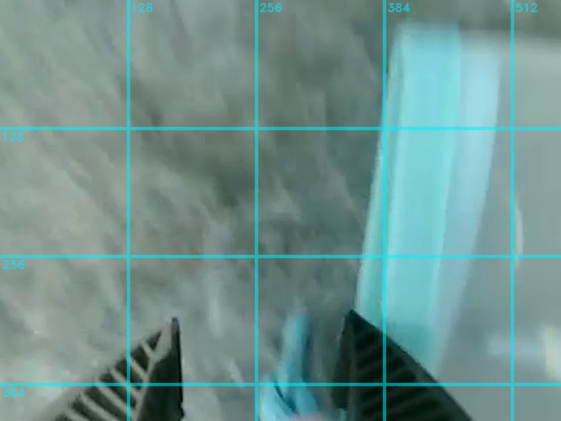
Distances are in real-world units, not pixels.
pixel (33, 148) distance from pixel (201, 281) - 5 centimetres
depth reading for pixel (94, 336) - 15 centimetres
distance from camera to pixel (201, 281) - 15 centimetres
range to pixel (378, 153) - 14 centimetres
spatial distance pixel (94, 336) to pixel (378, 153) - 8 centimetres
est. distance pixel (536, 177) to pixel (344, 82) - 5 centimetres
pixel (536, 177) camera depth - 14 centimetres
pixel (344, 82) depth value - 14 centimetres
